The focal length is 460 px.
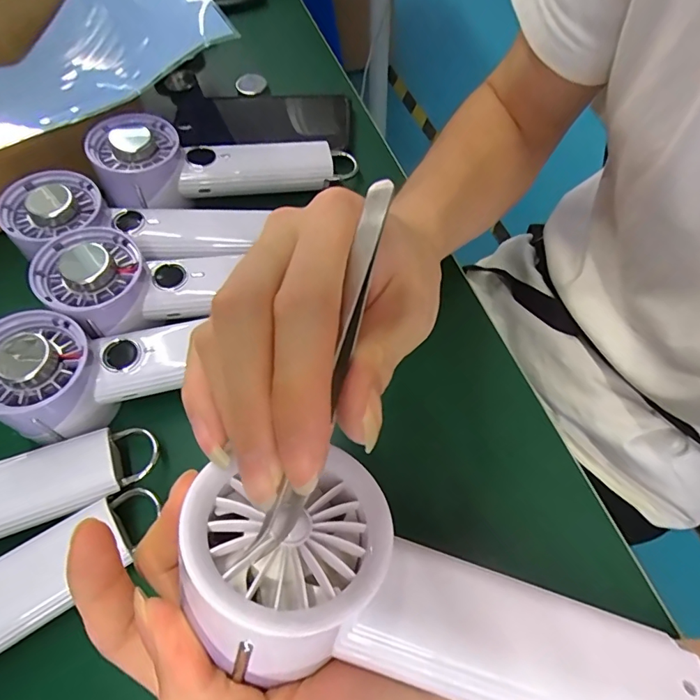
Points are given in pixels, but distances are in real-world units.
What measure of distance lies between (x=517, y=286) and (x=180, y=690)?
1.276 feet

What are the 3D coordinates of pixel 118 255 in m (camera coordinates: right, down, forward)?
(-0.146, -0.060, 0.290)

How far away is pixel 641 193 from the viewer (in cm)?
26.5

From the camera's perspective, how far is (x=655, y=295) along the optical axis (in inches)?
11.54

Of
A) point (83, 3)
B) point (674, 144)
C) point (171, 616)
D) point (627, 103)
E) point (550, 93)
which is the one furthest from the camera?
point (83, 3)

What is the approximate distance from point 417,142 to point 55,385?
1694mm

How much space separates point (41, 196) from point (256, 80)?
0.243m

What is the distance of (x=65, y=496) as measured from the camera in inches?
9.78

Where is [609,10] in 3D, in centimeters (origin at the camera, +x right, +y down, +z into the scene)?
(13.6, -17.8, 24.0)

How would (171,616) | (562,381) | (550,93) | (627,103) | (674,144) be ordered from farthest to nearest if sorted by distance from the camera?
(562,381) > (550,93) > (627,103) > (674,144) > (171,616)

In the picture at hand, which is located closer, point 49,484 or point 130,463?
point 49,484

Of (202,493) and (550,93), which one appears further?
(550,93)

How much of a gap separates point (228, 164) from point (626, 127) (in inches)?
10.55

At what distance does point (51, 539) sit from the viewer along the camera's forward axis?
9.42 inches

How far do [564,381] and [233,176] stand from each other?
31.1 centimetres

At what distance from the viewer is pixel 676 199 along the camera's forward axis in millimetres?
247

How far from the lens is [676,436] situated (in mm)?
354

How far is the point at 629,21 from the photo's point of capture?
9.17 inches

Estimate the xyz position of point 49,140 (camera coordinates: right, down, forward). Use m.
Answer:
(-0.211, -0.147, 0.321)

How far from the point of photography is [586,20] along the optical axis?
249 mm

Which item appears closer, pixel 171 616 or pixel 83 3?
pixel 171 616

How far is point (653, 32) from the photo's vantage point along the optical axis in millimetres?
223

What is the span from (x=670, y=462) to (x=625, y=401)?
0.055 m
